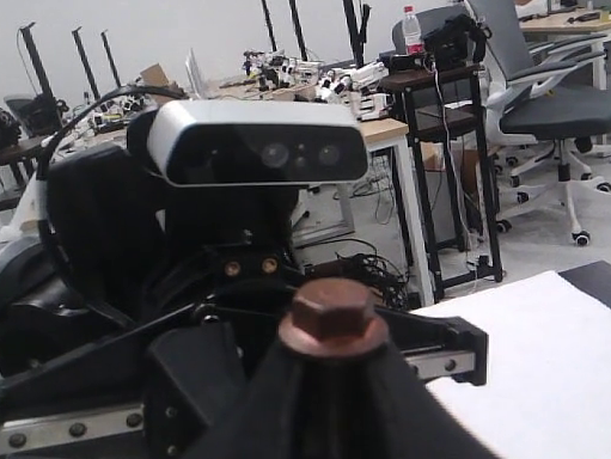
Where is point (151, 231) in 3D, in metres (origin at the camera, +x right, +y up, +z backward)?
(-0.063, -0.001, -0.242)

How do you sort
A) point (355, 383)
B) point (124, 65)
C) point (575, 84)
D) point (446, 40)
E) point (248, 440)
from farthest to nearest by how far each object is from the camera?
1. point (124, 65)
2. point (575, 84)
3. point (446, 40)
4. point (355, 383)
5. point (248, 440)

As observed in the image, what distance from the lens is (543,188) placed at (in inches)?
109.80

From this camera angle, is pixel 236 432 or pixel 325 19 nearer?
pixel 236 432

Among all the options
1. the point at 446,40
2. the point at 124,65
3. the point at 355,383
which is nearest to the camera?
the point at 355,383

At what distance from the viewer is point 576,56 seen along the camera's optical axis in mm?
2713

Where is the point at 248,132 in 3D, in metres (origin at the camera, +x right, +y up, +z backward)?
(-0.019, 0.032, -0.193)

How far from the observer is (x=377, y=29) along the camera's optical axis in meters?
4.137

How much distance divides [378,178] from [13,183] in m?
1.919

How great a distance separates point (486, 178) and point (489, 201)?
101 mm

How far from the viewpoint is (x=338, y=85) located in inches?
78.24

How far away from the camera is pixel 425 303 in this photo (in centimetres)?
209.4

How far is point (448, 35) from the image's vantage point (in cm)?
197.7

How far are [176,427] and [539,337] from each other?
0.581 metres

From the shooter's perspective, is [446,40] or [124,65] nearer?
[446,40]

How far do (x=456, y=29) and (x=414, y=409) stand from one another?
2.081 meters

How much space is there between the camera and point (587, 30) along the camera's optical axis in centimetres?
303.7

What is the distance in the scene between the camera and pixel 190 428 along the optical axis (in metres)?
0.155

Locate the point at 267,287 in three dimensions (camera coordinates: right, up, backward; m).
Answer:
(-0.013, -0.019, -0.196)

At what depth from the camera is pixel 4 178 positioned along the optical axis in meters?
2.725

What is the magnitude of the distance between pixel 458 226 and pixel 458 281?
30.7 cm

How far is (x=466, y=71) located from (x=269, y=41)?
2.214 metres

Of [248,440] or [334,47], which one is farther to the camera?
[334,47]
